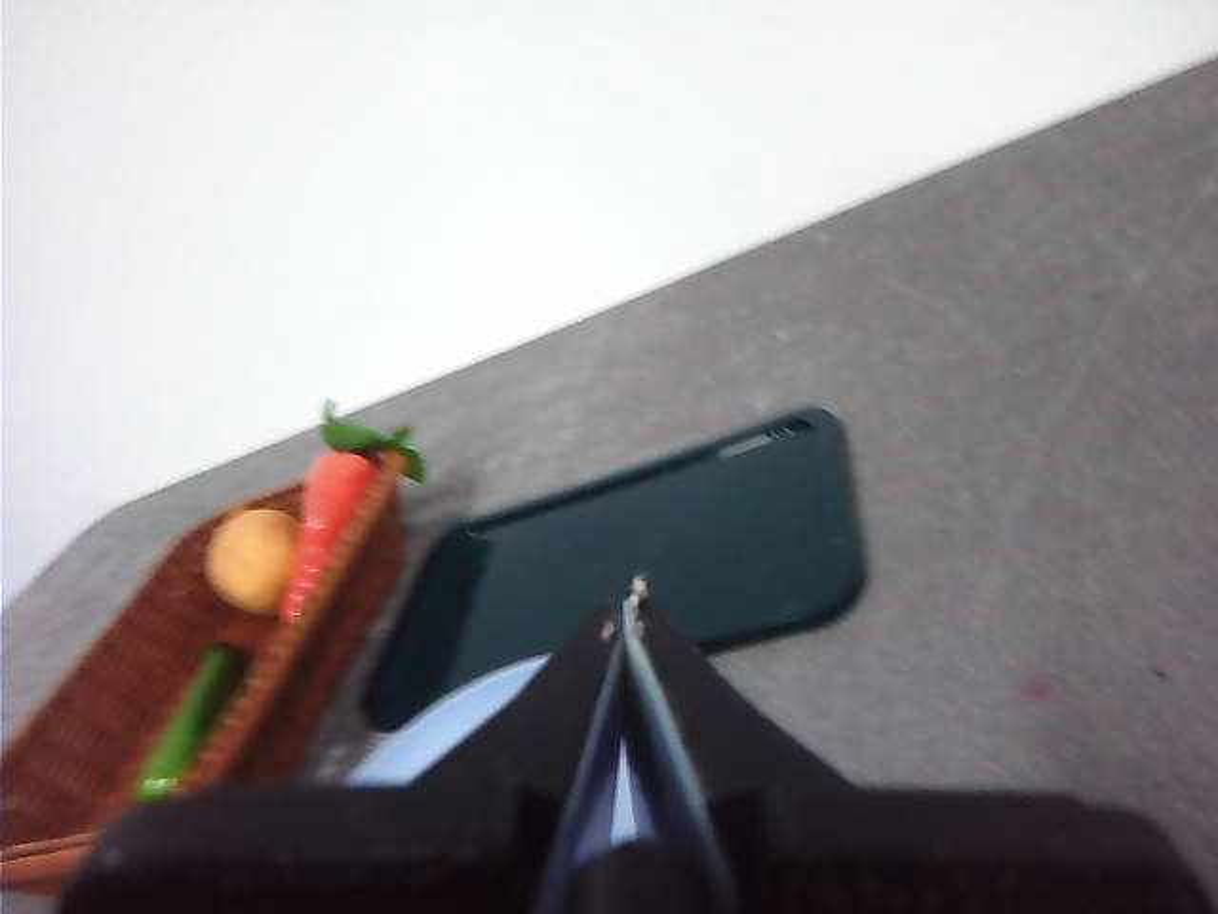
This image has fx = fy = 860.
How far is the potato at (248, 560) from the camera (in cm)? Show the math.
True size ≈ 6.2 cm
Edges: (236, 605), (264, 508)
Apparent size = sqrt((264 - 236)^2 + (605 - 508)^2) = 101 px
Depth = focal length * true size / apparent size = 860 * 6.2 / 101 = 52.8 cm
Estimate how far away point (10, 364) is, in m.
0.883
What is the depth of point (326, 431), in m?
0.572
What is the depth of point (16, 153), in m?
0.761
